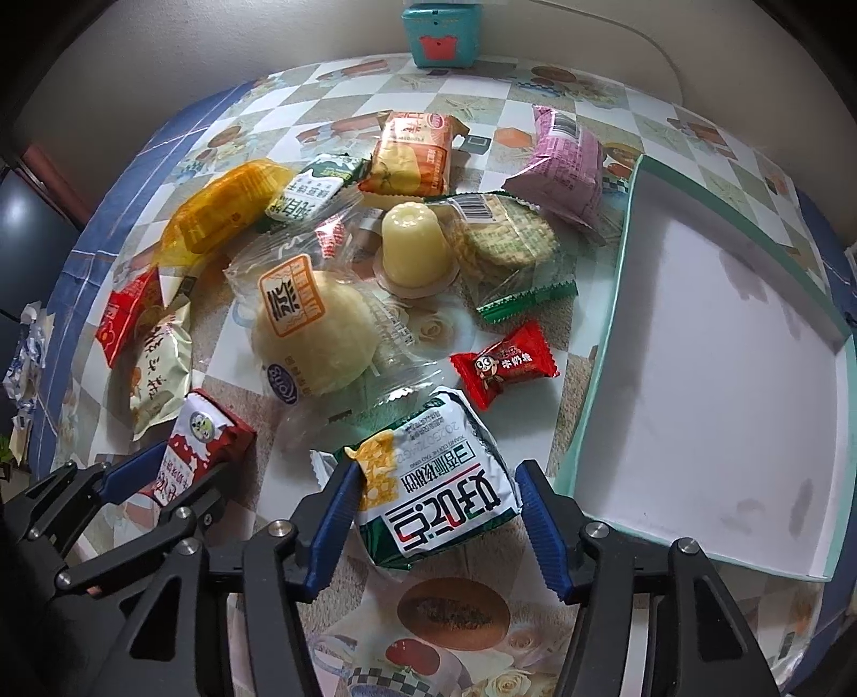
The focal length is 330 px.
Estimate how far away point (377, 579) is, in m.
0.132
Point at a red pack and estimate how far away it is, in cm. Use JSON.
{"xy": [522, 356], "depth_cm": 13.9}
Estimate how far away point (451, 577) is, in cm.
13.0
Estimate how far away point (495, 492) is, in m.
0.108
